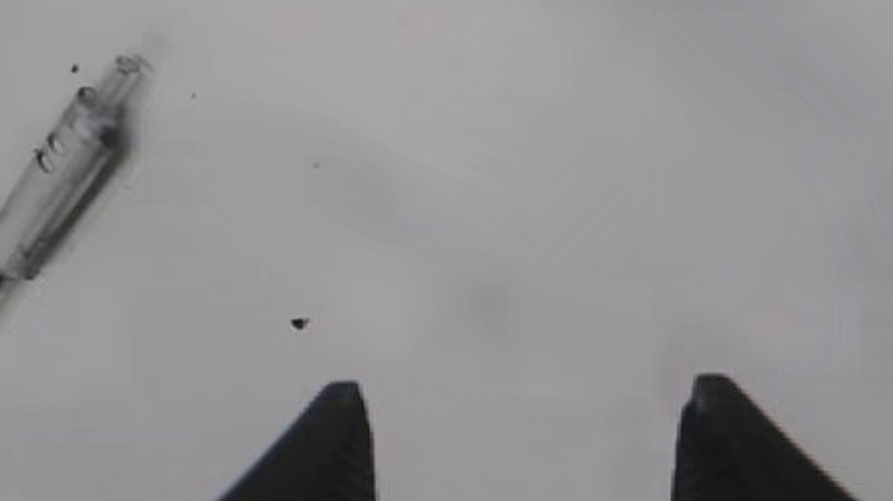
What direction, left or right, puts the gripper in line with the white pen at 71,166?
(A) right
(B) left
B
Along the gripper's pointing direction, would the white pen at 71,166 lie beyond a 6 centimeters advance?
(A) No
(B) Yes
B
